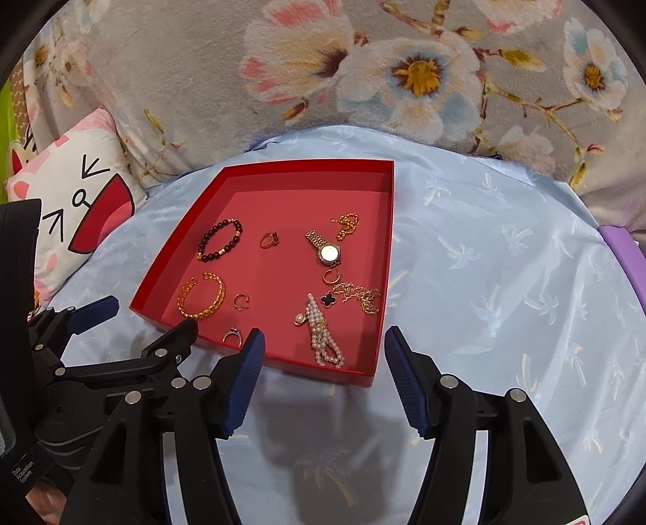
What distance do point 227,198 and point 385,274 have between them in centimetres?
26.9

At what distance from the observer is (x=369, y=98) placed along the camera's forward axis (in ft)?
0.980

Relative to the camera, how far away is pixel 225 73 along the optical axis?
27.4 cm

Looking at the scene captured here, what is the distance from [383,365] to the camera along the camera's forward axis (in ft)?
0.617

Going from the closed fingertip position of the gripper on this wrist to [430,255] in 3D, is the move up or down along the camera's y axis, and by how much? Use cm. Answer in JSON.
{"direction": "up", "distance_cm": 5.3}

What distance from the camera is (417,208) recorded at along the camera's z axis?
281 millimetres

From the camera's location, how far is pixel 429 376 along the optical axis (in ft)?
0.258

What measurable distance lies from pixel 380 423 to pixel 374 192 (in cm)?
26.5

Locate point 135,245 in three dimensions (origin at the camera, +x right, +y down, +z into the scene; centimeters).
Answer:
(-33.2, -4.5, 34.5)

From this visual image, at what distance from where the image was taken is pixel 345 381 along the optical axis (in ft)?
0.569

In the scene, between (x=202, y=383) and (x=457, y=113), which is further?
(x=457, y=113)

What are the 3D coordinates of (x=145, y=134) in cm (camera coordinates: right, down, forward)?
(-38.4, -29.4, 37.3)

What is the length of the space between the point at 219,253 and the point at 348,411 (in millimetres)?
223

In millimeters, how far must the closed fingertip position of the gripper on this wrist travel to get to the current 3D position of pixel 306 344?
84

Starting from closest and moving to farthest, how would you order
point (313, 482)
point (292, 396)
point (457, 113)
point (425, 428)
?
point (425, 428) < point (313, 482) < point (292, 396) < point (457, 113)

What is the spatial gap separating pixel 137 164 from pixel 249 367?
64.3 centimetres

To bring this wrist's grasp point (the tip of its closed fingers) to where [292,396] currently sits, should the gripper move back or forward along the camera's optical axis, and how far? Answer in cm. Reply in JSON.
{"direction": "forward", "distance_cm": 5.0}

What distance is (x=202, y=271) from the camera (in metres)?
0.274

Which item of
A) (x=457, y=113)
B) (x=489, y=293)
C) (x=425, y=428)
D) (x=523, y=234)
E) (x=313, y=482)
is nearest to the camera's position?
(x=425, y=428)

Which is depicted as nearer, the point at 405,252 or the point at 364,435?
the point at 364,435

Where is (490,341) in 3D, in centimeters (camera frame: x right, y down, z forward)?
(14.9, 6.3, 18.2)

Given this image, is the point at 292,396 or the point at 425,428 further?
the point at 292,396

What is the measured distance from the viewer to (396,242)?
26.7cm

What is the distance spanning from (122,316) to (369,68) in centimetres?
47.3

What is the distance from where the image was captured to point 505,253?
0.755ft

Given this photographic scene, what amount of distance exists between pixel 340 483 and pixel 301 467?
0.031 m

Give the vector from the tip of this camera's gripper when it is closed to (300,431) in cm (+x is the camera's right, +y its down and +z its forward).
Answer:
(-1.9, 8.4, 3.1)
